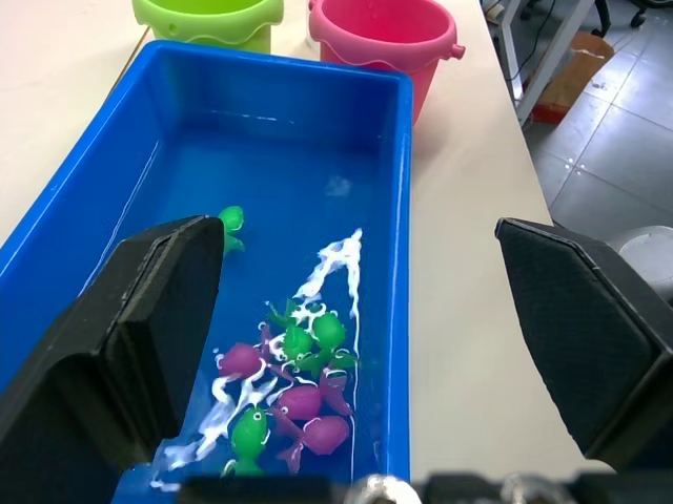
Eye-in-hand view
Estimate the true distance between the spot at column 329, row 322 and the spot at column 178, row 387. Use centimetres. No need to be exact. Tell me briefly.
It's about 17 centimetres.

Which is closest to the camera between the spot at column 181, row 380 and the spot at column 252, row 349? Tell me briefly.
the spot at column 181, row 380

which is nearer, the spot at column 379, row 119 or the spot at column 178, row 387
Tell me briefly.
The nearer one is the spot at column 178, row 387.

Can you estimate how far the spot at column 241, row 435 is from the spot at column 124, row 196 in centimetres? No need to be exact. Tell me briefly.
18 centimetres

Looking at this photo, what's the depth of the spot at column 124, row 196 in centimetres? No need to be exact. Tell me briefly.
About 28 centimetres from the camera.

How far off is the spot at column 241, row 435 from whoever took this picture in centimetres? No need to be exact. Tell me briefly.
Depth: 20 centimetres.

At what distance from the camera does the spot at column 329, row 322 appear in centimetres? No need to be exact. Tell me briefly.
Close to 24 centimetres.

